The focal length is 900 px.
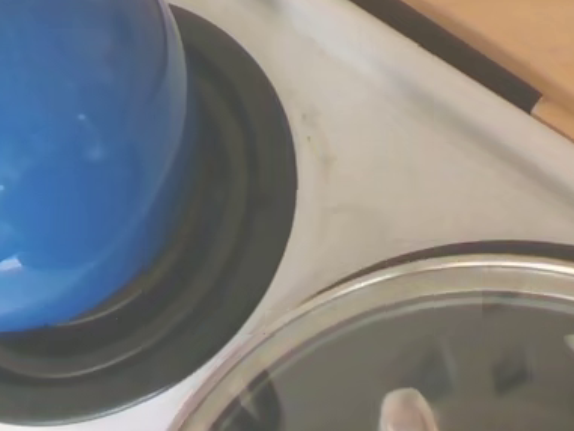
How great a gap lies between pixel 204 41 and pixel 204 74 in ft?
0.059

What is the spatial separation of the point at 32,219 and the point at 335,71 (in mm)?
166

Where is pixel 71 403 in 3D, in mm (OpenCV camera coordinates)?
(-83, 72, 347)

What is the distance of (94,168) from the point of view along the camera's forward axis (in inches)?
11.73

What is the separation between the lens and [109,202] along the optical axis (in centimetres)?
30.9

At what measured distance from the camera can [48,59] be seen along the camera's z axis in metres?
0.280

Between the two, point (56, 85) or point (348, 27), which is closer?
point (56, 85)

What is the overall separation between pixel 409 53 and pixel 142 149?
0.462ft

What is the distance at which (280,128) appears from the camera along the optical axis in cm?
38.9

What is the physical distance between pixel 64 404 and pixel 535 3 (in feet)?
0.848

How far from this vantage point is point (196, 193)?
37.4 cm

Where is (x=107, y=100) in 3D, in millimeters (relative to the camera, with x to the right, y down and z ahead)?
(-59, -38, 298)

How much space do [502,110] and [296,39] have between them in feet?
0.320

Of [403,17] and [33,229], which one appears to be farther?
[403,17]

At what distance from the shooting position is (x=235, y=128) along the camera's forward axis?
0.390 meters

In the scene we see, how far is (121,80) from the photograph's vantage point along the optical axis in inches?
11.95

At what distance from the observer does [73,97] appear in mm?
286

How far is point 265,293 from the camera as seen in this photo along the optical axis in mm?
365

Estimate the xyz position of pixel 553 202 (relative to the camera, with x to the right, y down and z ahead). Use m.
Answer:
(0.106, -0.005, 0.365)

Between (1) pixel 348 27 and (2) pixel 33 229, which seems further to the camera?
(1) pixel 348 27

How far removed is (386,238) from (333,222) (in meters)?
0.023
